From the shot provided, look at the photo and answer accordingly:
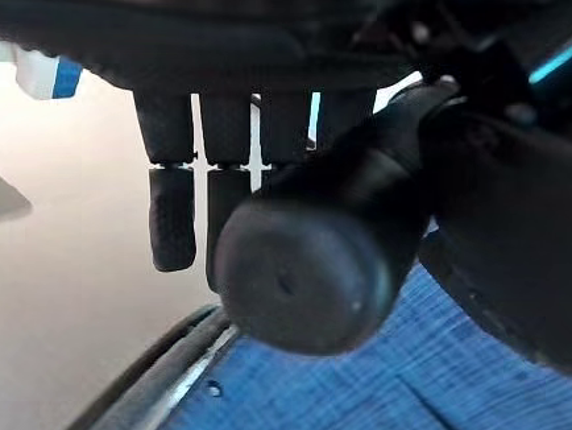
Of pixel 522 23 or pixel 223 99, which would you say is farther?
pixel 223 99

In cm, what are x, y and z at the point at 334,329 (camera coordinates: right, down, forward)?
(0.9, 2.1, 7.2)

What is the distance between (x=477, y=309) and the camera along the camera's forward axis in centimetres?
7.9

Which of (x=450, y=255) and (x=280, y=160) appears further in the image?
(x=280, y=160)

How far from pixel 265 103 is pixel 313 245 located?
5.4cm

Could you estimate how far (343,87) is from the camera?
0.083 m

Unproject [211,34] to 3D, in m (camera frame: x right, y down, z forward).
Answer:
(-0.012, -0.029, 0.064)

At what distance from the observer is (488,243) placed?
0.065m

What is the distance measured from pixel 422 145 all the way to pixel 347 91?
0.106 feet

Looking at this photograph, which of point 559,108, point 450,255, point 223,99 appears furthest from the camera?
point 223,99

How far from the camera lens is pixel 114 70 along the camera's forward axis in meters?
0.074

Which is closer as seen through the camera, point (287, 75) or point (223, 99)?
point (287, 75)

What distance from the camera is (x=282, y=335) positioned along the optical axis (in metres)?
0.079

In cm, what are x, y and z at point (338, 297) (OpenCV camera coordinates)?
(0.9, 1.4, 6.8)

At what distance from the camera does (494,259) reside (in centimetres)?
6.6

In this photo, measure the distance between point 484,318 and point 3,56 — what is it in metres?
0.630

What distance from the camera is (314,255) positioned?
0.217ft

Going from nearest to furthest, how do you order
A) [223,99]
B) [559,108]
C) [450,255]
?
1. [559,108]
2. [450,255]
3. [223,99]

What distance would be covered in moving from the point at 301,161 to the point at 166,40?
32mm

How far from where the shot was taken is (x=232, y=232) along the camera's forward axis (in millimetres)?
77

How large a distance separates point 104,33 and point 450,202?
61 mm

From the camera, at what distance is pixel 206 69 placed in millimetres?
78

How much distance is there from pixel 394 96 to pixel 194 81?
0.047 meters
